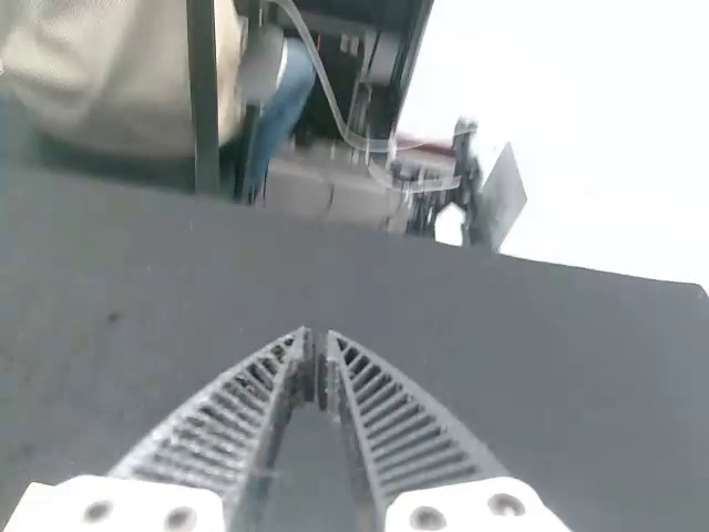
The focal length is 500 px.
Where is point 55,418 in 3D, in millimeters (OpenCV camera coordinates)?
(-216, 118, 374)

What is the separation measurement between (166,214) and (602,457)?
462mm

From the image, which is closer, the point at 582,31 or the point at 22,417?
the point at 22,417

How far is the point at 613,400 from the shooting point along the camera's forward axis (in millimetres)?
450

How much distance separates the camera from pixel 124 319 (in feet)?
1.43

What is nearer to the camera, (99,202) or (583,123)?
(99,202)

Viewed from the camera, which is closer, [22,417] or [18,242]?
[22,417]

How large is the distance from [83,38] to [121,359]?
57.6cm

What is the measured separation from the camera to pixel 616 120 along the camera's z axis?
1.60 metres

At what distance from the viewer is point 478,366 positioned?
0.46 metres

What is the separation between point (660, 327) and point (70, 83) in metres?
0.89

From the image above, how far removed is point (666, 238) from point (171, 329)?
160.6cm

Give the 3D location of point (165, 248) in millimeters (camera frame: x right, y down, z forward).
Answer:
(-179, -9, 495)

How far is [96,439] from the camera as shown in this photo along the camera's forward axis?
36.8 cm

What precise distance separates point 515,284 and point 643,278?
15.4 centimetres

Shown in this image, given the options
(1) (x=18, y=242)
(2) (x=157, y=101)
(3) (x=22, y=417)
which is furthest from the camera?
(2) (x=157, y=101)

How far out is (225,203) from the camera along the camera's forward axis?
0.55m

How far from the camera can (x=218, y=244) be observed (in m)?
0.51

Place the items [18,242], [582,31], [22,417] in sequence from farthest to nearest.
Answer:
[582,31]
[18,242]
[22,417]

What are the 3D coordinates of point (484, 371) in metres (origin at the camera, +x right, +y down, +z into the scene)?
(0.122, 0.102, 0.451)

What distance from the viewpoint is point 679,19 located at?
137.4 centimetres

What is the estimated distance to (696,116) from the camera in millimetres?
1504

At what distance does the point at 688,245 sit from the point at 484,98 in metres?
0.78
